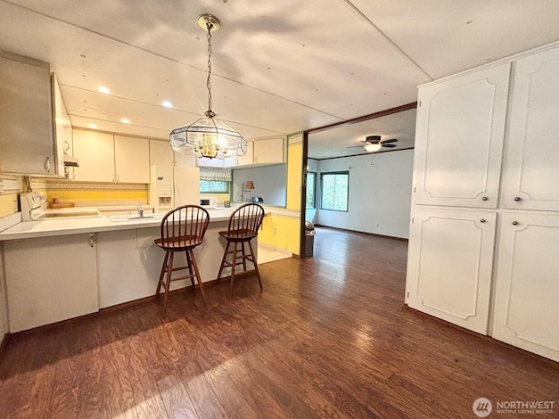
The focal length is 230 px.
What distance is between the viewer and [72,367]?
159 centimetres

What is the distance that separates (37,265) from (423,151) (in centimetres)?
359

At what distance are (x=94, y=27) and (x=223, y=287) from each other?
2.66 meters

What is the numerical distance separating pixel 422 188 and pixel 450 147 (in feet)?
1.42

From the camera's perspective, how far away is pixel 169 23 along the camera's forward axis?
4.91 ft

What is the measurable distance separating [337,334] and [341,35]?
2.30 metres

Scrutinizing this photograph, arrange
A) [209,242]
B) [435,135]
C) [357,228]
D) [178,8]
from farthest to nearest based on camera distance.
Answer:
[357,228], [209,242], [435,135], [178,8]

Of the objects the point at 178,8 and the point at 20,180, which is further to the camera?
the point at 20,180

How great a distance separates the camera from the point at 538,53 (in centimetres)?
167

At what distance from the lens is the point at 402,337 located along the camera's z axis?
1.99m

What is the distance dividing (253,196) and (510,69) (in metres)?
5.00

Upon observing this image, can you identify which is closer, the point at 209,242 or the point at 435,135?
the point at 435,135

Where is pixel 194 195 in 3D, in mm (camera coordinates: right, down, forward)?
(-1759, -293, 4833)

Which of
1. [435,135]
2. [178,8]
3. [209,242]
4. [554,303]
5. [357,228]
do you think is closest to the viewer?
[178,8]

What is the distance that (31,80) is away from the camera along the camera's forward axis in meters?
1.95

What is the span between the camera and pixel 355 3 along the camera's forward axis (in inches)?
51.0

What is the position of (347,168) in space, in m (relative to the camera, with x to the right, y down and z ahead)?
(2.12, -1.28, 7.25)

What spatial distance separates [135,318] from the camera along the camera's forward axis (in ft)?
7.24

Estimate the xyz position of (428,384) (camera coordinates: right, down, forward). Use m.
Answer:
(0.96, 1.12, 1.50)

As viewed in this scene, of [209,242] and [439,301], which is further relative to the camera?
[209,242]

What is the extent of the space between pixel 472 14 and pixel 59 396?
3304 millimetres

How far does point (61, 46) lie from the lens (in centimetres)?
176

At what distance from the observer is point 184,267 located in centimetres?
268
